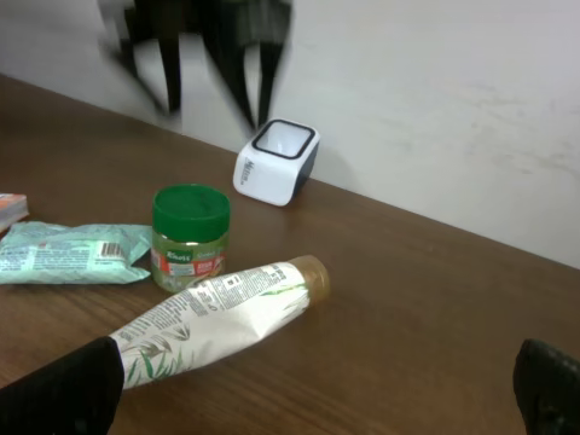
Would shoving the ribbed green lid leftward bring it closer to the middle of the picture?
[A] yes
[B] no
[B] no

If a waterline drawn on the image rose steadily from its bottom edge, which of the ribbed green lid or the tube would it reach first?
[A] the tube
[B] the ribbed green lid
[A] the tube

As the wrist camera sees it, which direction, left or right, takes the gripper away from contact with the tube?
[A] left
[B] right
[B] right

